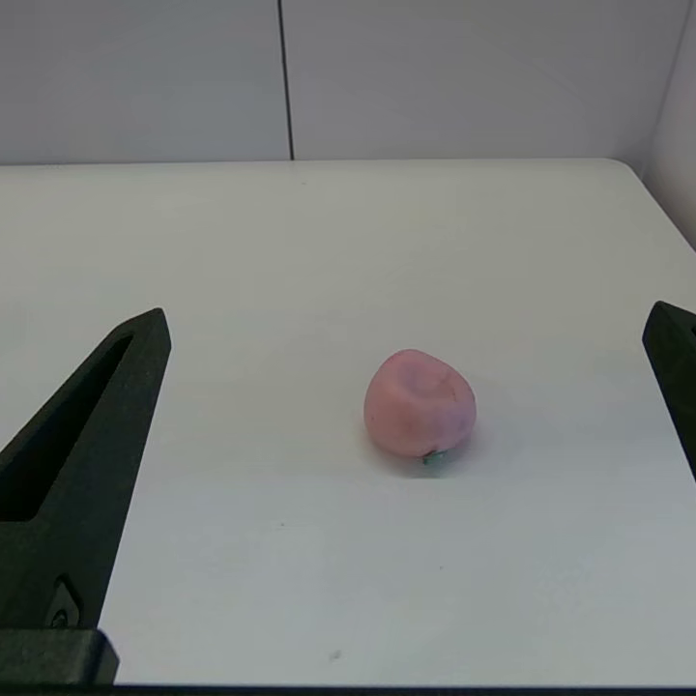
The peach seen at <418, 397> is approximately 6cm in width.
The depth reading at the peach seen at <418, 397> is 32cm.
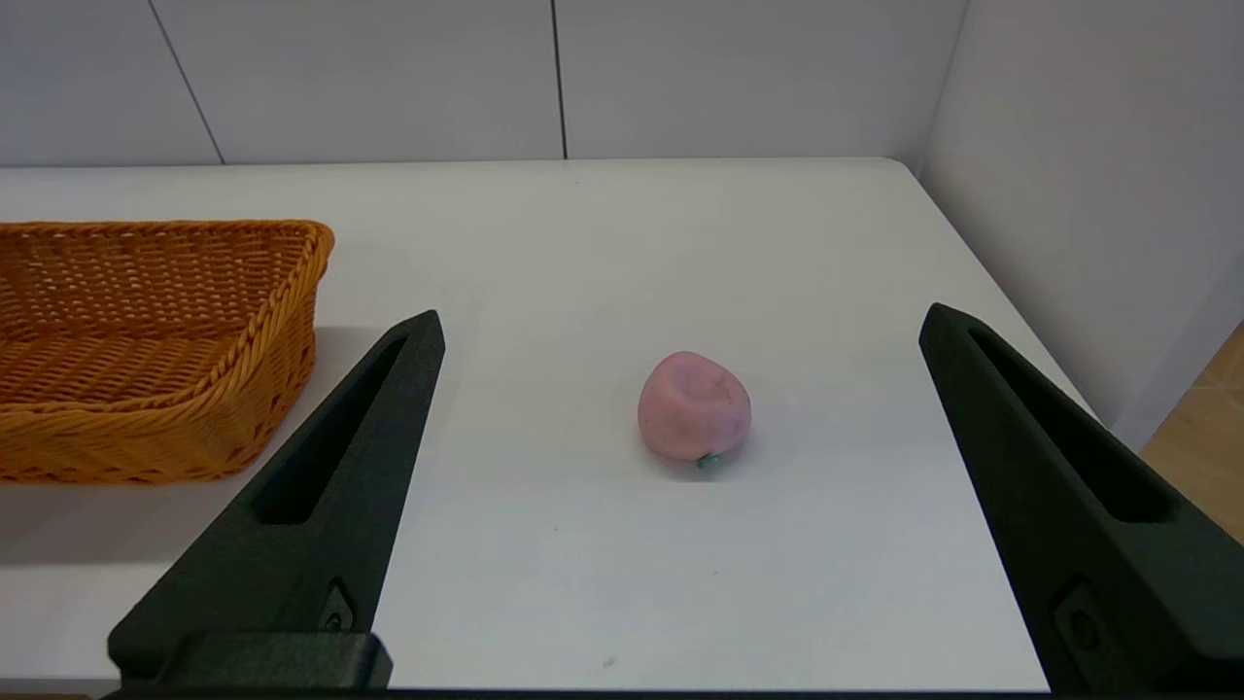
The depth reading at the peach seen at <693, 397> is 32cm.
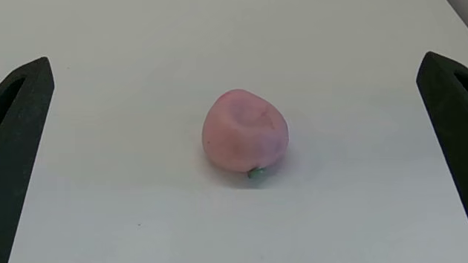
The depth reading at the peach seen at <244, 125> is 32cm.
